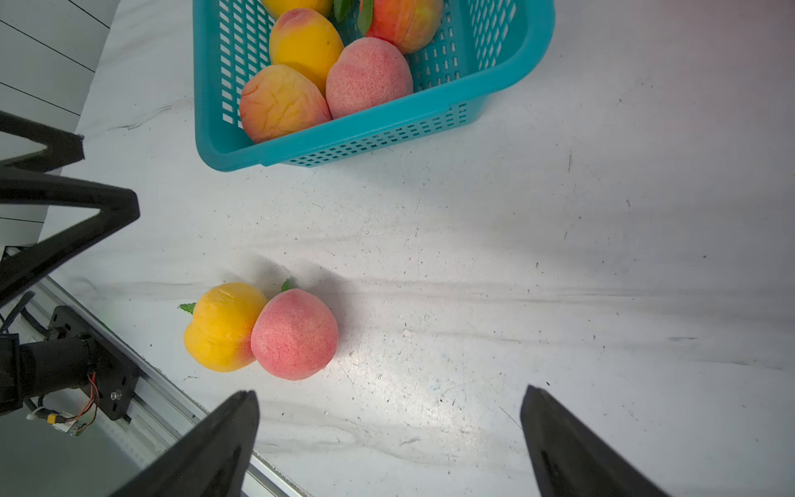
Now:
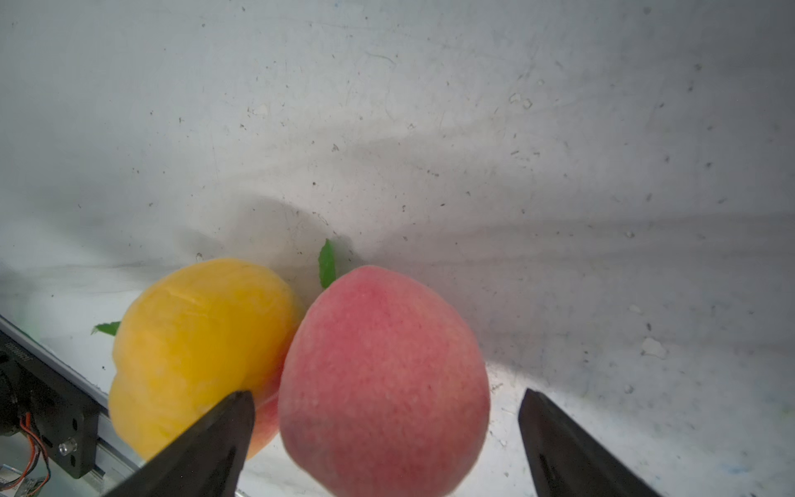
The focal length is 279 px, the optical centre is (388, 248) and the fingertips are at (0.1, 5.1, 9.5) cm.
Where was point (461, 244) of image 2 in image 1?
[341, 285]
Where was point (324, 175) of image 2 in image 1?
[289, 249]
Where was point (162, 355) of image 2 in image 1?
[215, 312]
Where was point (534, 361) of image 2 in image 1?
[366, 340]
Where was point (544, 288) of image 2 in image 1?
[370, 306]
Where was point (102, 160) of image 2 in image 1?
[183, 228]
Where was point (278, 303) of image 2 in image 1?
[260, 302]
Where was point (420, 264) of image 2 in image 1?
[325, 293]
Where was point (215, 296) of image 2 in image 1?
[237, 295]
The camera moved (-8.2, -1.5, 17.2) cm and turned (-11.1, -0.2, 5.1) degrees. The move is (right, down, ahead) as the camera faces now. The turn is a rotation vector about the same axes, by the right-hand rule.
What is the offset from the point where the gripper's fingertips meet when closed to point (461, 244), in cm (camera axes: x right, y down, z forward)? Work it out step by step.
Match in image 1: (341, 285)
Lens distortion: small
With the camera's turn undone = (341, 285) rotated by (11.1, 0.2, -5.1) degrees = (343, 235)
Disparity in x = 343 - 461 = -118 px
Pixels from centre = 343 - 388 = -45 px
Depth = (focal length * move right - pixels from centre * move ahead) / disparity = (279 * (-8.2) - (-45) * 17.2) / (-118) = (-2287.8 - (-774)) / (-118) = -1513.8 / (-118) = 12.8 cm
Right of the camera = (x - centre x) * depth / focal length = (461 - 388) * 12.8 / 279 = 3.3 cm
Down from the camera = (y - centre y) * depth / focal length = (244 - 248) * 12.8 / 279 = -0.2 cm
From the fingertips = (right, down, depth) - fingertips = (3.3, -0.2, 12.8) - (0.1, 5.1, 9.5) = (3.2, -5.3, 3.3) cm
Is that point where the fingertips would close? no
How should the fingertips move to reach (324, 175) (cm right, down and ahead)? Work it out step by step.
Match in image 1: (289, 249)
Lens distortion: small, but non-square pixels can throw off triangulation
Estimated depth ≈ 14.3 cm
Right of the camera ≈ -3.3 cm
Down from the camera ≈ -3.5 cm
From the fingertips = (right, down, depth) - fingertips = (-3.3, -3.5, 14.3) - (0.1, 5.1, 9.5) = (-3.4, -8.6, 4.8) cm
Is that point where the fingertips would close? no
